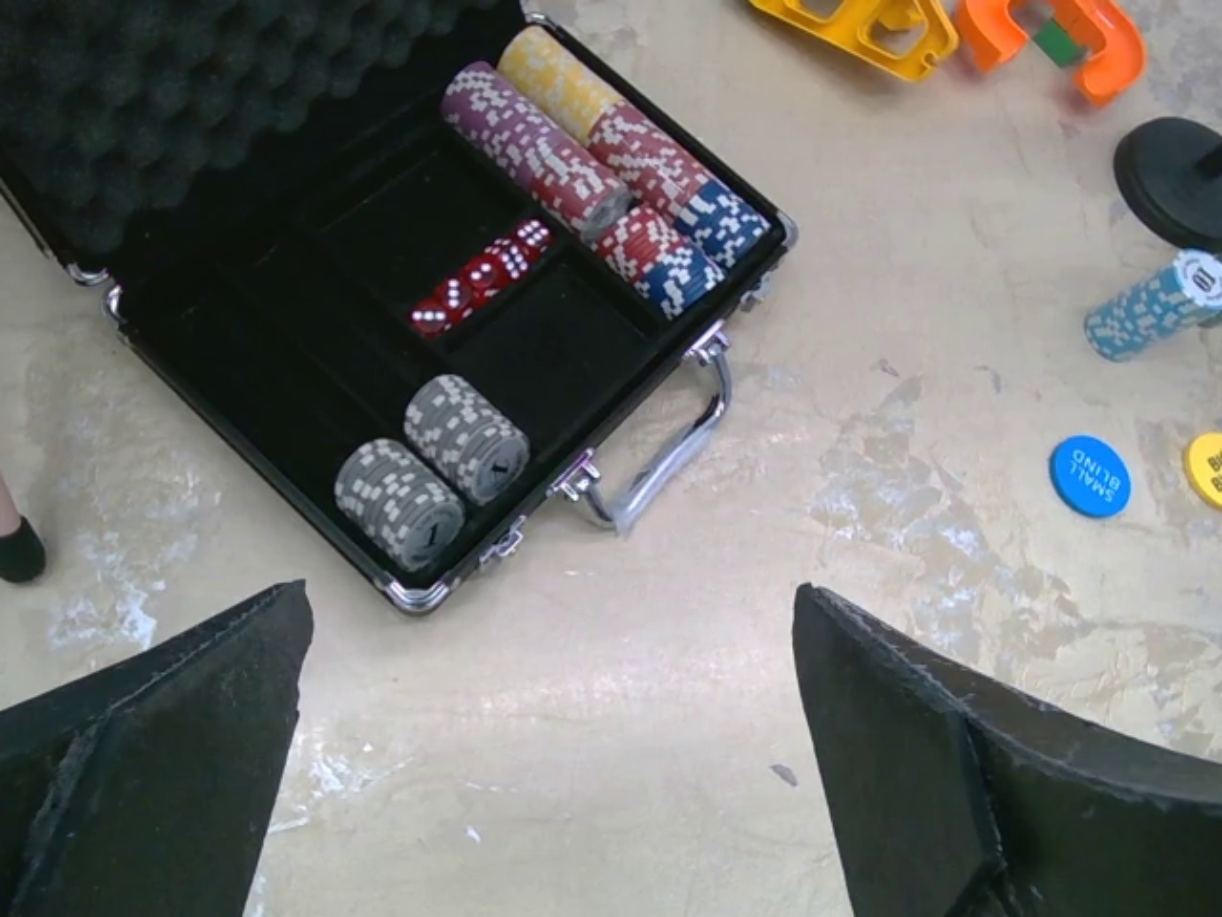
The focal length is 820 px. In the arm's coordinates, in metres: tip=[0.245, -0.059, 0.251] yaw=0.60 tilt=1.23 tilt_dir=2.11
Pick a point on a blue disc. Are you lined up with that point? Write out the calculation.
Blue disc: pixel (1091, 478)
Where the gripper would land if it went straight down: (474, 718)
Gap right in the image ≈ 0.349 m
Gap up in the image ≈ 0.139 m
Image right, in the arm's axes = (cos(yaw), sin(yaw)) = (cos(0.60), sin(0.60)) = (0.825, 0.565)
Image up, in the arm's axes = (-sin(yaw), cos(yaw)) = (-0.565, 0.825)
Move = gap right × image right + gap up × image up = 0.349 × (0.825, 0.565) + 0.139 × (-0.565, 0.825) = (0.209, 0.312) m
Goal = tip + move = (0.245, -0.059) + (0.209, 0.312) = (0.454, 0.253) m
Distance to move = √(0.209² + 0.312²) = 0.376 m
Lined up (within 0.02 m)? 0.376 ≥ 0.02, so no
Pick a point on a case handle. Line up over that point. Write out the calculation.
Case handle: pixel (613, 514)
Where the gripper would land if it went straight down: (474, 718)
Gap right in the image ≈ 0.062 m
Gap up in the image ≈ 0.096 m
Image right, in the arm's axes = (cos(yaw), sin(yaw)) = (cos(0.60), sin(0.60)) = (0.825, 0.565)
Image up, in the arm's axes = (-sin(yaw), cos(yaw)) = (-0.565, 0.825)
Move = gap right × image right + gap up × image up = 0.062 × (0.825, 0.565) + 0.096 × (-0.565, 0.825) = (-0.003, 0.114) m
Goal = tip + move = (0.245, -0.059) + (-0.003, 0.114) = (0.242, 0.055) m
Distance to move = √((-0.003)² + 0.114²) = 0.114 m
Lined up before the move (within 0.02 m)? 0.114 ≥ 0.02, so no
